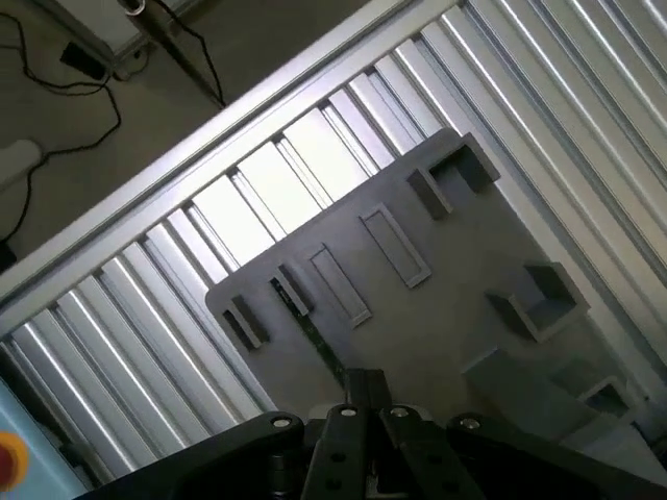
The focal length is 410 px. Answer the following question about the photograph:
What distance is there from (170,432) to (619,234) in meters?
0.342

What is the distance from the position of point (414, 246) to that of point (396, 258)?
17 millimetres

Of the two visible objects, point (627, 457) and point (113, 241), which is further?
point (113, 241)

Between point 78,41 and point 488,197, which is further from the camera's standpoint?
point 78,41

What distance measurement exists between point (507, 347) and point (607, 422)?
131mm

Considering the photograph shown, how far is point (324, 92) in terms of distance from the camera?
11.23 inches

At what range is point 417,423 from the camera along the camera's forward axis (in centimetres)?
10.2

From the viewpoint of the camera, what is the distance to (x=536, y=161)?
0.283 meters

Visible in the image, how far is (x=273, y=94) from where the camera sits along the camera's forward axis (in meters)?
0.284

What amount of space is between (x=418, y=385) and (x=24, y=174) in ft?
4.203

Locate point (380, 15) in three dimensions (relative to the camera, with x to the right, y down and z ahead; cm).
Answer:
(3.3, -16.7, 28.3)

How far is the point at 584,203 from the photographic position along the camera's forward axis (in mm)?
282

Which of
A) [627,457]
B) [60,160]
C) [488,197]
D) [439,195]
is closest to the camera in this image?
[627,457]

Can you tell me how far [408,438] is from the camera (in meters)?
0.093

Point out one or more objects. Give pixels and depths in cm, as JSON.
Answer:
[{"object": "grey fixture plate", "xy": [438, 302], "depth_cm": 27.6}]

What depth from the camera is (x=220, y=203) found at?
286mm

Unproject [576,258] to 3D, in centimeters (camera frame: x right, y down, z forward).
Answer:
(16.9, 0.3, 28.2)

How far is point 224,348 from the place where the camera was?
288 mm
